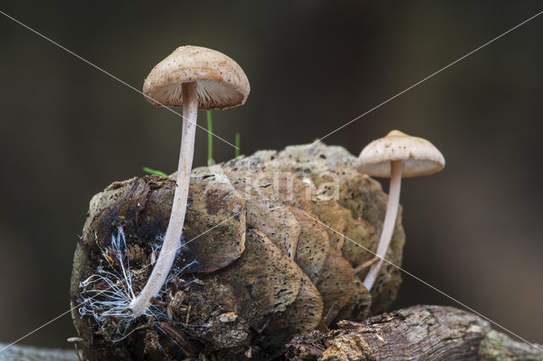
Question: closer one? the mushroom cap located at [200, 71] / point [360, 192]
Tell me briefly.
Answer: The mushroom cap located at [200, 71], it seems.

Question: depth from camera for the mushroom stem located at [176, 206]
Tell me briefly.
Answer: Maybe 12.6 cm.

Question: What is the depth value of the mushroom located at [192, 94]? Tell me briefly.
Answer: Looks like 12.8 cm.

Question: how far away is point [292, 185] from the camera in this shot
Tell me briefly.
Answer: 14.8 cm or so.

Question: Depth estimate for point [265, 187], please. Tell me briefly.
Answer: Roughly 14.3 cm from the viewpoint.

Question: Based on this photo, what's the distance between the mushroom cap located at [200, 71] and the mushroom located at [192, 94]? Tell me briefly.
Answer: Around 0.9 cm, point to point.

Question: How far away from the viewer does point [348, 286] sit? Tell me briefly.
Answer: The depth is 14.2 cm.

